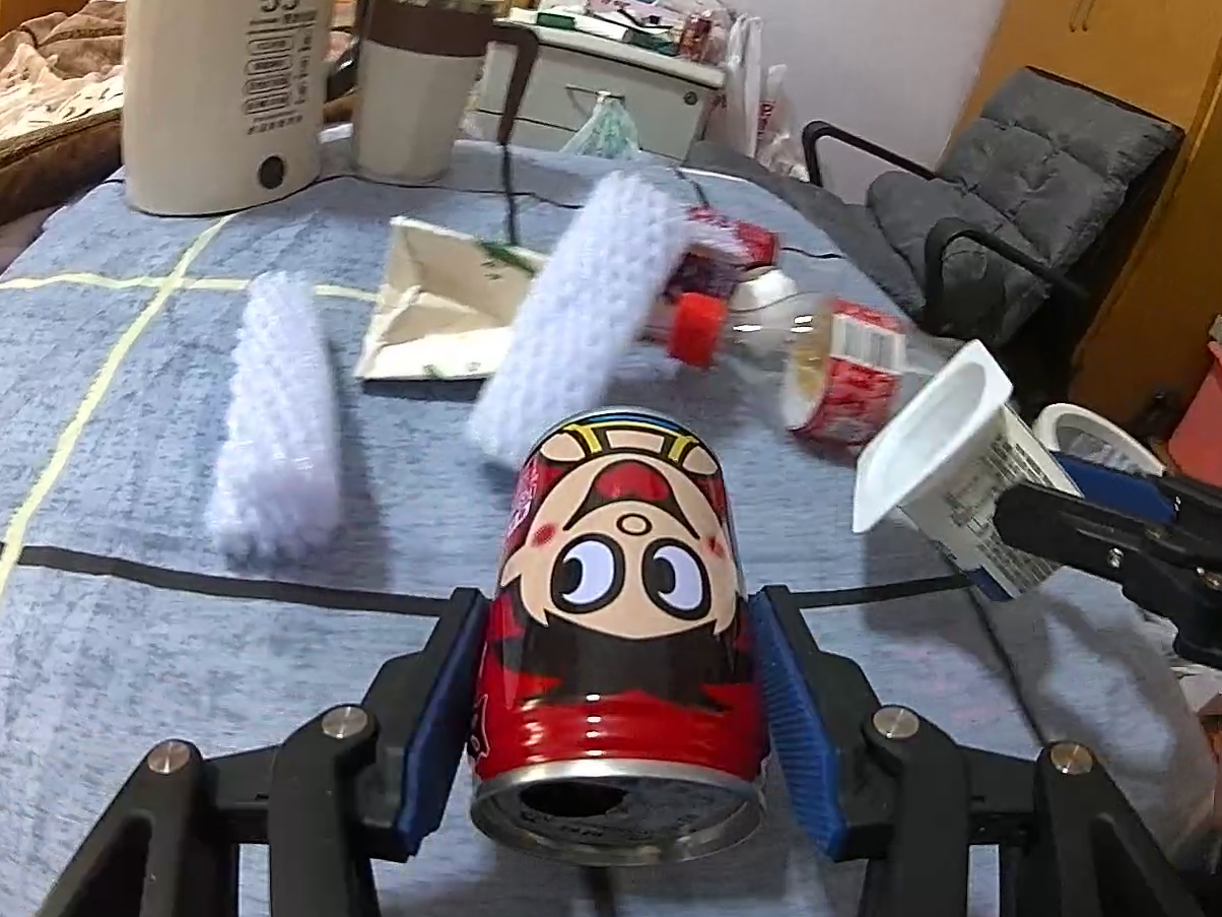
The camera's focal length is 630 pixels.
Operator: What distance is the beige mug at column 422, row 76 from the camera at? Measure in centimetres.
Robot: ~32.9 centimetres
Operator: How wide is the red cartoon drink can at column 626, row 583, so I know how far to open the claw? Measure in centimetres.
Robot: ~4.5 centimetres
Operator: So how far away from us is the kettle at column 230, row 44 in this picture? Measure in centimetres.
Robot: ~23.6 centimetres
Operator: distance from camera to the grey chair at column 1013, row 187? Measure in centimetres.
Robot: ~72.2 centimetres
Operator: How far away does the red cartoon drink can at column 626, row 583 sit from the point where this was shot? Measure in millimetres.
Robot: ~99 millimetres
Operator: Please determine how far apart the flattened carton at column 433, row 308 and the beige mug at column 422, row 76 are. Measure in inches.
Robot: ~8.2 inches
